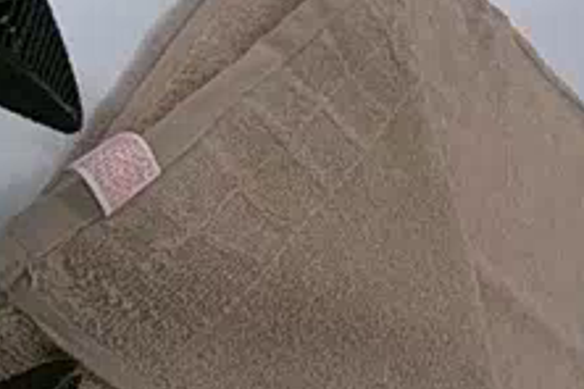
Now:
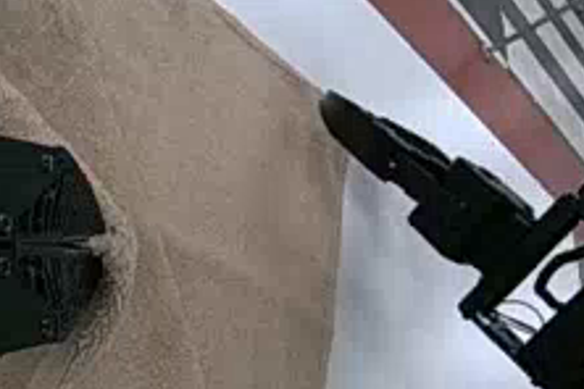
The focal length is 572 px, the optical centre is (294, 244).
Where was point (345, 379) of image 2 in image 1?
out of view
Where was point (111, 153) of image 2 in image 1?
[431, 179]
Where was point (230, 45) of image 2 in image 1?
[527, 76]
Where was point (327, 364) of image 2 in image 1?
out of view
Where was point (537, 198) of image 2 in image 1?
out of view
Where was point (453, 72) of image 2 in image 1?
out of view
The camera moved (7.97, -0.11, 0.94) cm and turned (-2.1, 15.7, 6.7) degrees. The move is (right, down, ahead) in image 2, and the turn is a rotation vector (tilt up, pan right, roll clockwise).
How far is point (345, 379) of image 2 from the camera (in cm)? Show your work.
In image 1: out of view, so can't triangulate
Depth by eye ≈ 40.0 cm
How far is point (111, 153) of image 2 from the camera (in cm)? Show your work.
In image 1: (431, 179)
Lens distortion: small
With the camera's turn undone = (431, 179) rotated by (2.1, -15.7, -6.7) degrees = (263, 153)
Parallax in x = 263 - 111 = 152 px
Pixels from centre = 263 - 294 = -31 px
Depth = (focal length × move right - pixels from centre × move ahead) / parallax = (572 × 7.97 - (-31) × 0.94) / 152 = (4558.84 - (-29.14)) / 152 = 4587.98 / 152 = 30.2 cm
